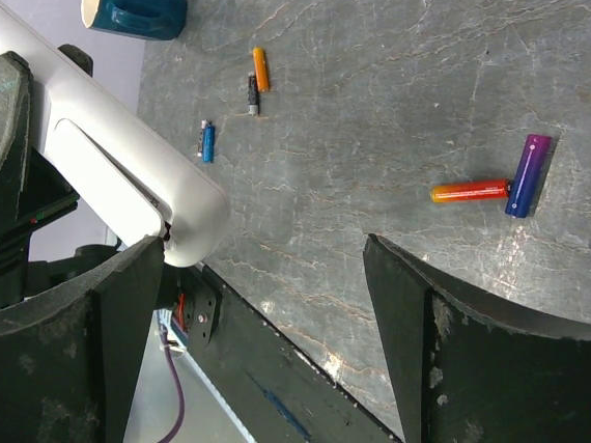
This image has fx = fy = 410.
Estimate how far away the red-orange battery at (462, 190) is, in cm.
21.8
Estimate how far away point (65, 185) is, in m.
0.21
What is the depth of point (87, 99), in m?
0.15
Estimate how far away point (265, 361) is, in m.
0.38
